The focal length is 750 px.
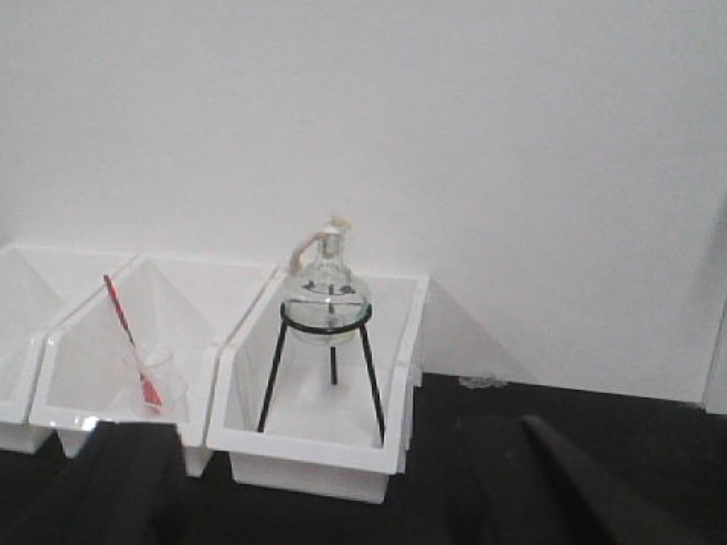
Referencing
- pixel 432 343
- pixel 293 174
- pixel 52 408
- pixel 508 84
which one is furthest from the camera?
pixel 432 343

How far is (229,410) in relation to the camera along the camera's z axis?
2.009ft

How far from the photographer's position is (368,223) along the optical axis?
748mm

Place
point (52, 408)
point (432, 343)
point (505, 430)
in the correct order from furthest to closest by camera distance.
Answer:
point (432, 343), point (52, 408), point (505, 430)

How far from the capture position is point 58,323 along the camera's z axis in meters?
0.660

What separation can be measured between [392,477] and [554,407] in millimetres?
197

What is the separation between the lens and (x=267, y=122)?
72.2cm

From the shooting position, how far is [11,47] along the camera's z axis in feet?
2.410

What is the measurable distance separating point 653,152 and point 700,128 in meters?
0.040

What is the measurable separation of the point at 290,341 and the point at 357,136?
22.4 centimetres

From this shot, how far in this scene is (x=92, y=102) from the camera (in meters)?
0.744

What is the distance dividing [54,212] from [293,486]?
1.349 feet

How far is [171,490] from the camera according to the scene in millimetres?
102

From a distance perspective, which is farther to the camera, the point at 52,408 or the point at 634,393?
the point at 634,393

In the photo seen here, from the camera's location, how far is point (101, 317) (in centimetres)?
70.5

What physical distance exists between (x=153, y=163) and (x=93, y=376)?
0.224 meters

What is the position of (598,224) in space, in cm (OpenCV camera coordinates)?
(21.4, -4.4, 70.9)

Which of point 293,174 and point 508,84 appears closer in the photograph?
point 508,84

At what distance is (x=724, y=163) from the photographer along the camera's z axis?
66.8cm

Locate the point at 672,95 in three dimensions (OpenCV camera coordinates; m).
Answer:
(0.257, -0.149, 0.652)

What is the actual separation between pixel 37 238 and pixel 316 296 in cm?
38.1

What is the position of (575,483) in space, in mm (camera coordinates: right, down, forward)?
(25, 25, 91)

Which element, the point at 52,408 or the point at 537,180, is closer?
the point at 52,408
